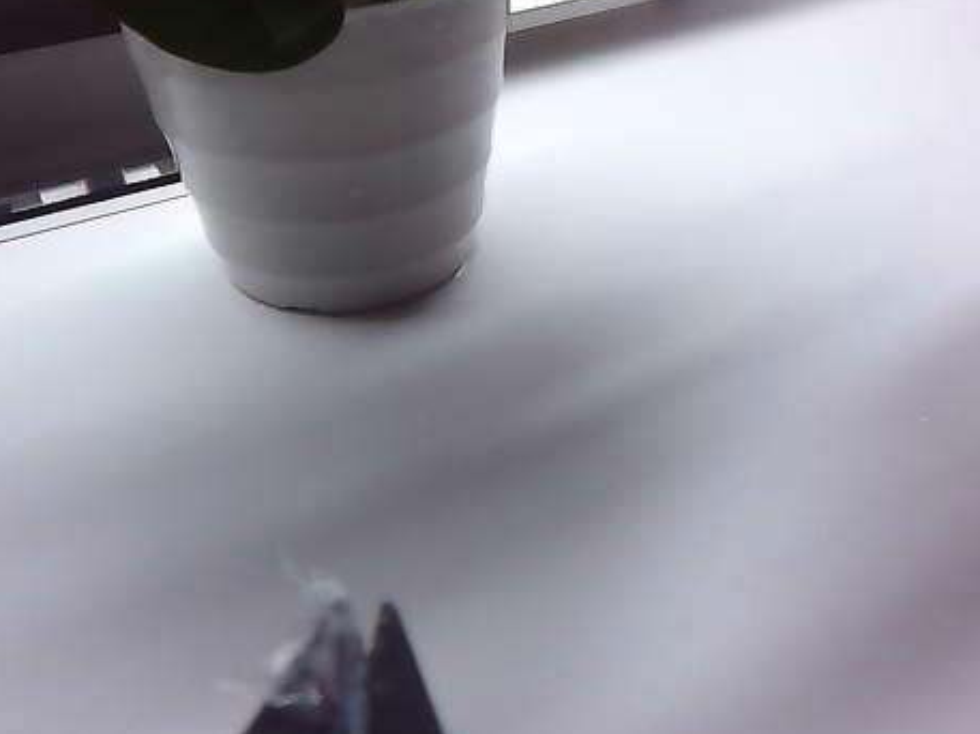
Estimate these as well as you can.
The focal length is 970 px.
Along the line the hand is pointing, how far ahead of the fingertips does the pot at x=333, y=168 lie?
~25.2 centimetres

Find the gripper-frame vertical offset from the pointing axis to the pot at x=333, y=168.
6.2 centimetres down

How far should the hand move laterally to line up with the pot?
3.6 centimetres left

